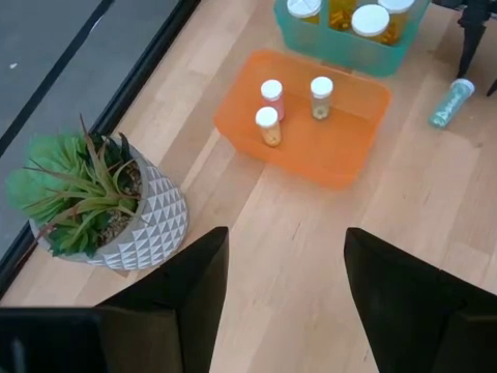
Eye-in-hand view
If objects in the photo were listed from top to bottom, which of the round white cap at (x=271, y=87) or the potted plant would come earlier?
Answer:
the round white cap
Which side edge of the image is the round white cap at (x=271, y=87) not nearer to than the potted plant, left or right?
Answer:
left
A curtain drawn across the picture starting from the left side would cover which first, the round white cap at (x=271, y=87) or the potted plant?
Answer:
the potted plant
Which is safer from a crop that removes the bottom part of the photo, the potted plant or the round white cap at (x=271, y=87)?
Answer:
the round white cap
